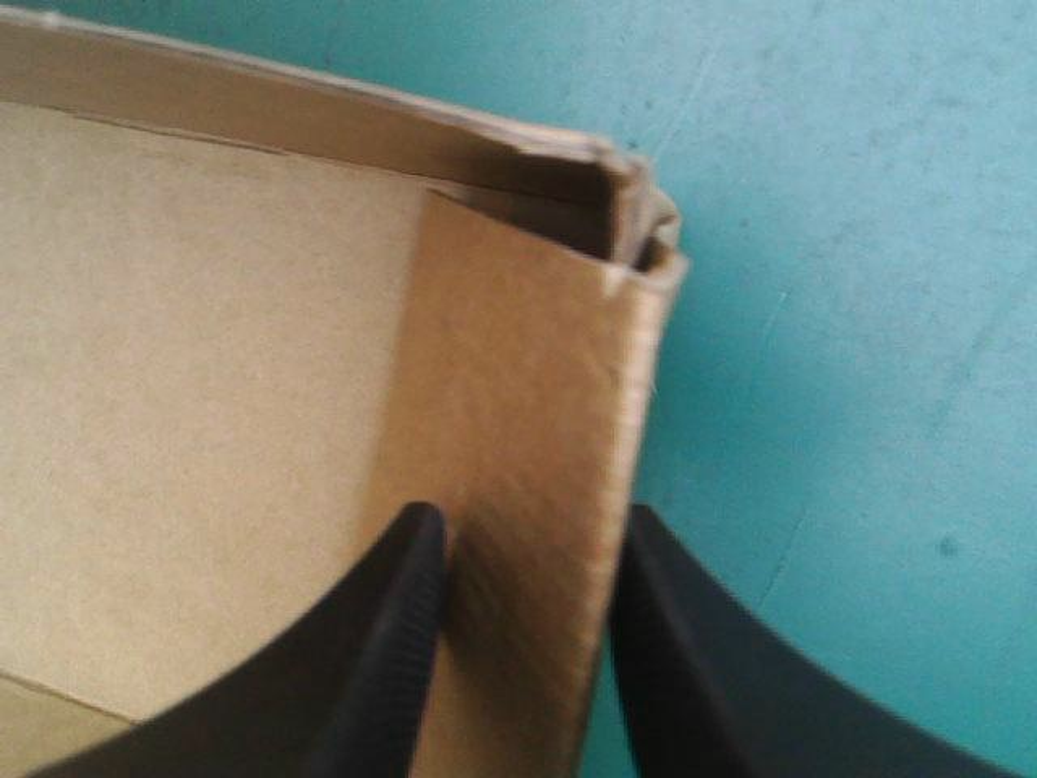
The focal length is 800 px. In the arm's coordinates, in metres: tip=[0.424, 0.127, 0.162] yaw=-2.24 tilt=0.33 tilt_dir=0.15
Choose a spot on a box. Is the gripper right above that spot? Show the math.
Box: pixel (308, 300)
Where the gripper would land: (597, 442)
Offset right in the image ≈ -0.073 m
Offset up in the image ≈ 0.033 m
Image right, in the arm's axes = (cos(yaw), sin(yaw)) = (cos(-2.24), sin(-2.24)) = (-0.620, -0.784)
Image up, in the arm's axes = (-sin(yaw), cos(yaw)) = (0.784, -0.620)
Move = offset right × image right + offset up × image up = -0.073 × (-0.620, -0.784) + 0.033 × (0.784, -0.620) = (0.071, 0.037) m
New position = tip + move = (0.424, 0.127) + (0.071, 0.037) = (0.495, 0.164) m
Distance to move = √(0.071² + 0.037²) = 0.080 m
Lined up (within 0.02 m)? 0.080 ≥ 0.02, so no
